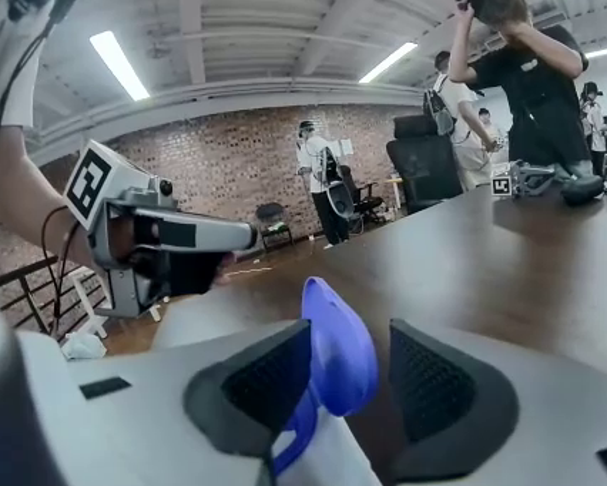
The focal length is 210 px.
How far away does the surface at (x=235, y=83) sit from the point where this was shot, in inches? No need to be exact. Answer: Roughly 102 inches
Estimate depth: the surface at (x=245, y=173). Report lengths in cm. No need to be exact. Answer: Roughly 338 centimetres
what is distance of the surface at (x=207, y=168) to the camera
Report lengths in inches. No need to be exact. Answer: Roughly 126 inches
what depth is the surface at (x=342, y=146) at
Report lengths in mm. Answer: Roughly 3808 millimetres
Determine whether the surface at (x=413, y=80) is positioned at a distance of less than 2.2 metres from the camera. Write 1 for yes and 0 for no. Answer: 0
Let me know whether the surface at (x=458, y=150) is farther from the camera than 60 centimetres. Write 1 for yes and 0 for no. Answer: 1
